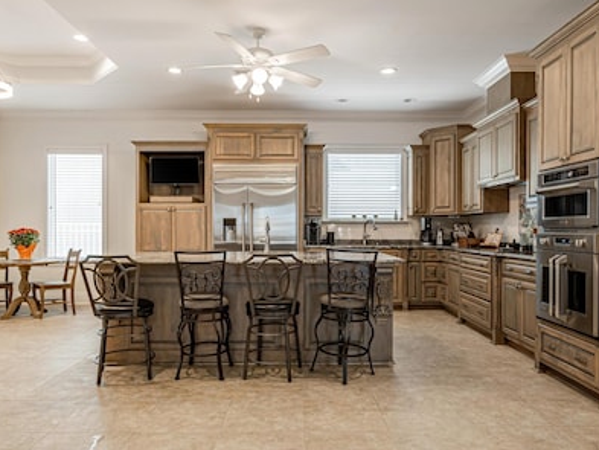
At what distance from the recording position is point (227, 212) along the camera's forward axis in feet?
22.3

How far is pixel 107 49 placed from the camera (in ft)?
16.6

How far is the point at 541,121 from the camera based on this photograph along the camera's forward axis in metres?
3.76

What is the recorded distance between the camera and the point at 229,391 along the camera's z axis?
342 cm

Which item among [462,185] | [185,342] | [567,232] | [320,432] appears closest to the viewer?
[320,432]

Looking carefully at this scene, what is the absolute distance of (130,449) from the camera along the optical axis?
98.4 inches

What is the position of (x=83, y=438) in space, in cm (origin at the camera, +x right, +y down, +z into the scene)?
(-119, 117, 265)

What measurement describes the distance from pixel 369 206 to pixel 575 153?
441 centimetres

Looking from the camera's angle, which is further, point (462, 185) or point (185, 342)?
point (462, 185)

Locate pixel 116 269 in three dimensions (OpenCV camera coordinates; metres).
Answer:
(-1.39, 0.34, 3.71)

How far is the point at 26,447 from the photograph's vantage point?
2536 mm

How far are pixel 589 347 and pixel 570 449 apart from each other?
0.90 m

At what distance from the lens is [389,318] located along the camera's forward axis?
415 cm

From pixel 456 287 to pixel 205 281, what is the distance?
357cm

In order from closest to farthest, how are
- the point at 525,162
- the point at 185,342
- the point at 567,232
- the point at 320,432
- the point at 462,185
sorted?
the point at 320,432 → the point at 567,232 → the point at 185,342 → the point at 525,162 → the point at 462,185

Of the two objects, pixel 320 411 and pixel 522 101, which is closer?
pixel 320 411

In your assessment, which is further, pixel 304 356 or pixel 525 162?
pixel 525 162

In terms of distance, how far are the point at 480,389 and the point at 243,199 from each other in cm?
422

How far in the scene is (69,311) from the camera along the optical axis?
22.2ft

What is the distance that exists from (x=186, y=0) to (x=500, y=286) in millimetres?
3907

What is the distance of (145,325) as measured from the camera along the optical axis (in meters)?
3.73

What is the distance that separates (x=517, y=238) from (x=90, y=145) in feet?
20.4

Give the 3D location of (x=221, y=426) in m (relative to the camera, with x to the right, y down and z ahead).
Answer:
(-0.45, 1.16, 2.79)
